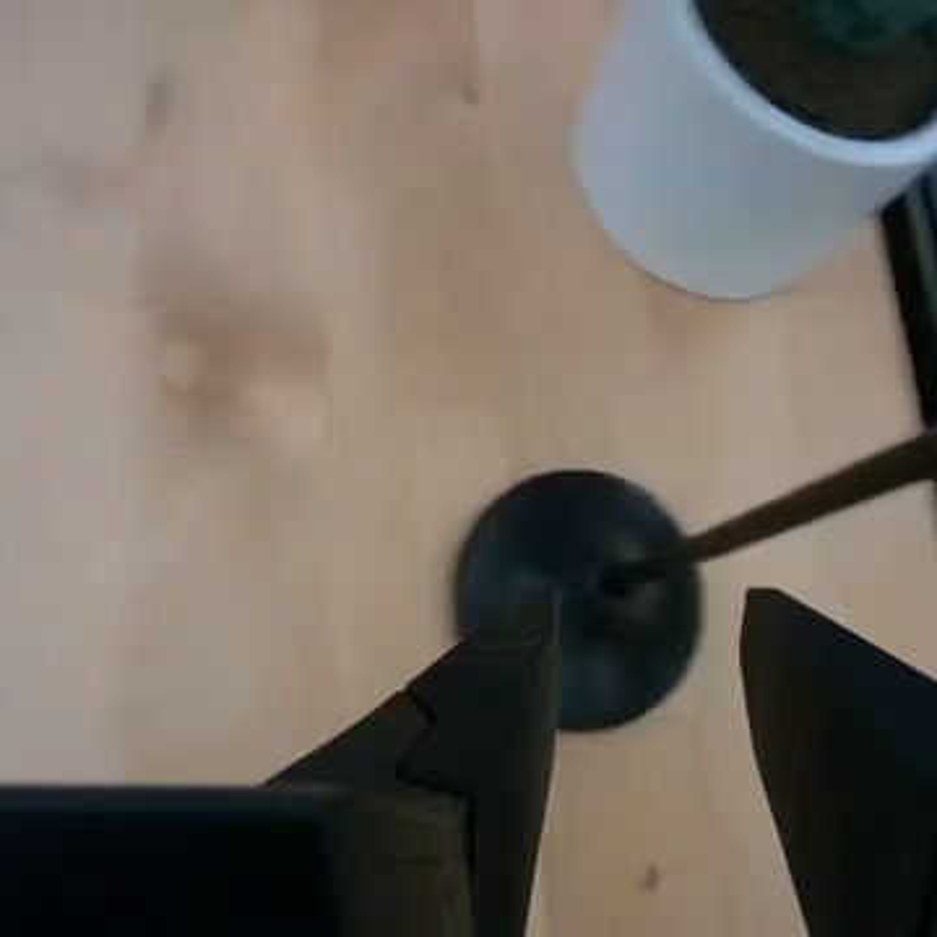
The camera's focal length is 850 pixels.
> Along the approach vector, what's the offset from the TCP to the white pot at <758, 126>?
0.123 metres from the fingertips.
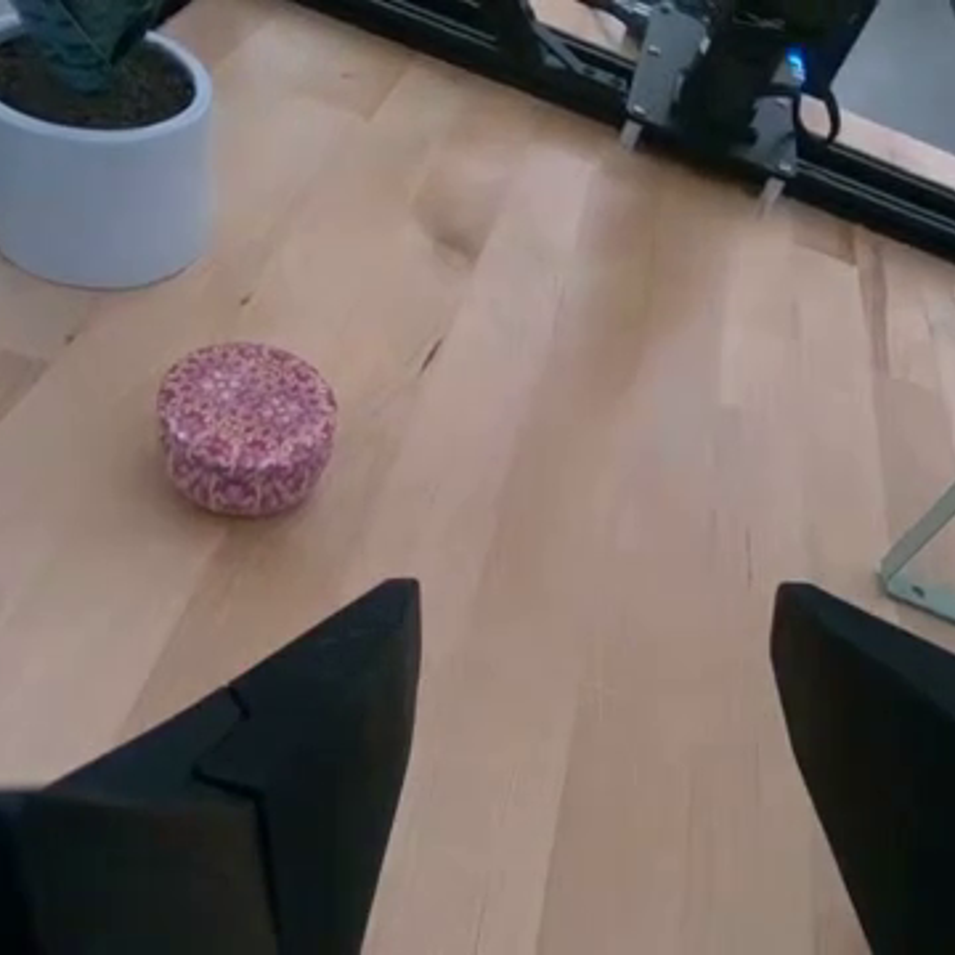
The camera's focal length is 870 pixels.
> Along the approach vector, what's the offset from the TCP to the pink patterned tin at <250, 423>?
0.191 metres from the fingertips.
